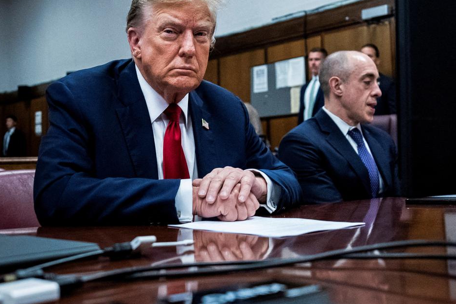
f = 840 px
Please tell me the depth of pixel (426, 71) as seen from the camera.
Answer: approximately 1246 mm
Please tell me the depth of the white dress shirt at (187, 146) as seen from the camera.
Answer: approximately 2224 mm
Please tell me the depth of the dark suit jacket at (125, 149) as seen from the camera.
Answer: approximately 2059 mm
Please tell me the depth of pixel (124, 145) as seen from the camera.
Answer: approximately 2059 mm
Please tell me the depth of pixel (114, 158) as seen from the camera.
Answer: approximately 2051 mm
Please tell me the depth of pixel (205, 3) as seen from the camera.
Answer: approximately 2210 mm
